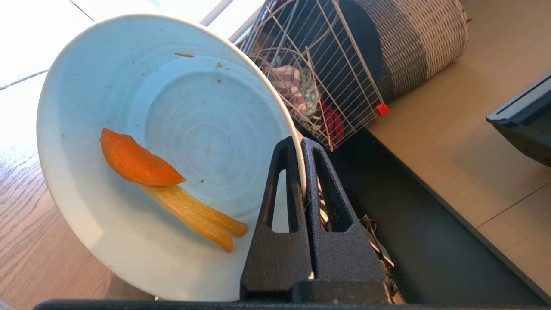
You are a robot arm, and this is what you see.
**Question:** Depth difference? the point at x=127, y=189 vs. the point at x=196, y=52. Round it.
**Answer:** 0.03 metres

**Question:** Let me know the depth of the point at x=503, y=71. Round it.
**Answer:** 0.73 metres

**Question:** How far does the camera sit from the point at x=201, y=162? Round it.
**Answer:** 0.18 metres

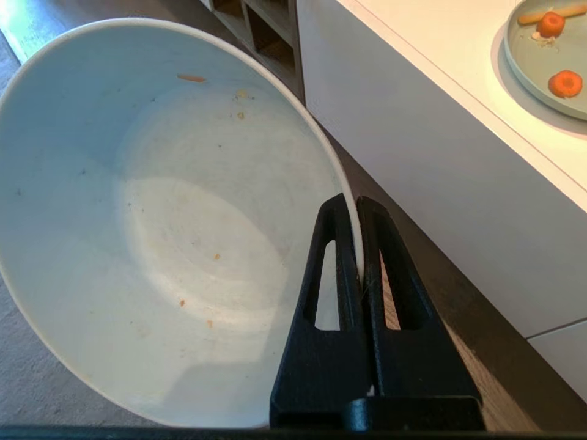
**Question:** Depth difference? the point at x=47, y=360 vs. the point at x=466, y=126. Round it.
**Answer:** 0.32 metres

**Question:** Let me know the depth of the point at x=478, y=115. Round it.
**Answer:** 0.41 metres

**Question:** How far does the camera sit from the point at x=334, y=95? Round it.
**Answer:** 0.66 metres

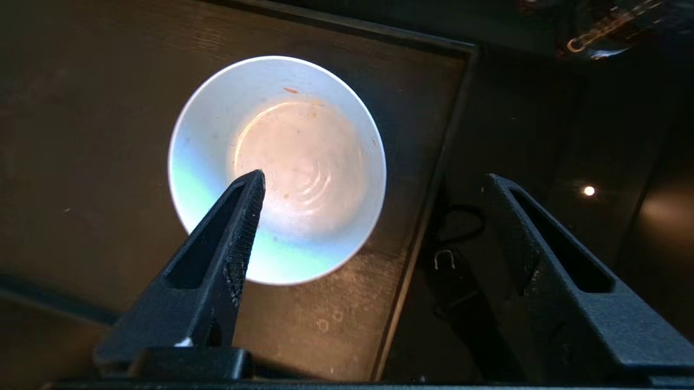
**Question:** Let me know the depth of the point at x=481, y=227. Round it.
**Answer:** 0.23 metres

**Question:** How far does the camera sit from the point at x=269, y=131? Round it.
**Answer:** 0.23 metres

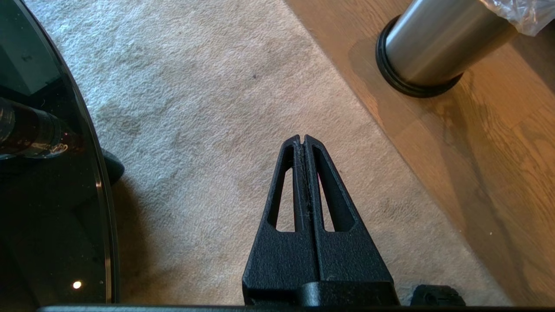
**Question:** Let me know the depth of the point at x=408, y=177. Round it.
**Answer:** 0.68 metres

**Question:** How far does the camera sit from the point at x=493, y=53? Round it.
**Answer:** 0.73 metres

